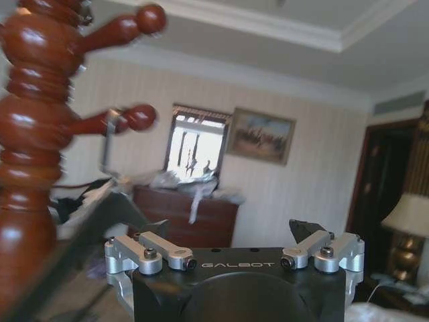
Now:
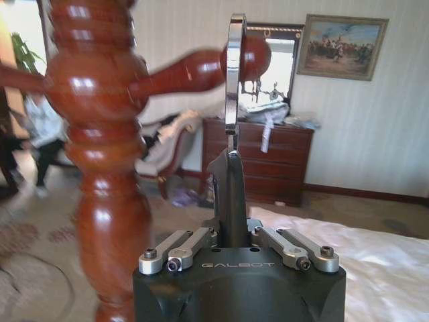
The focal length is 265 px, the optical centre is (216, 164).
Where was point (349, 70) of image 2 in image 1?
[268, 155]
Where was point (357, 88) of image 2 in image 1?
[275, 171]
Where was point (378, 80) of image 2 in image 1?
[291, 166]
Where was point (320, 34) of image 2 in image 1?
[245, 124]
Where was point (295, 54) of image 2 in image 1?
[224, 136]
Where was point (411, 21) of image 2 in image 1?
[312, 125]
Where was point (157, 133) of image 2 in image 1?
[83, 198]
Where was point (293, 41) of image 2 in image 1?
[223, 126]
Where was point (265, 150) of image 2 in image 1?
[193, 221]
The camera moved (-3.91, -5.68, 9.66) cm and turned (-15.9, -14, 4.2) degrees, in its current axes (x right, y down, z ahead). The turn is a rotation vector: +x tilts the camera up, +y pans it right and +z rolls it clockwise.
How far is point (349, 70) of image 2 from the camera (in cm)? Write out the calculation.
Same point in image 1: (268, 155)
Lens distortion: small
With the camera's turn undone = (268, 155) rotated by (15.9, 14, -4.2) degrees = (342, 67)
Parallax in x = 342 - 349 = -7 px, too small to triangulate
Depth: about 292.3 cm
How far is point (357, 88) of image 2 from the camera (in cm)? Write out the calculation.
Same point in image 1: (275, 171)
Lens distortion: small
With the camera's turn undone = (275, 171) rotated by (15.9, 14, -4.2) degrees = (350, 85)
Parallax in x = 350 - 357 = -7 px, too small to triangulate
Depth: about 297.8 cm
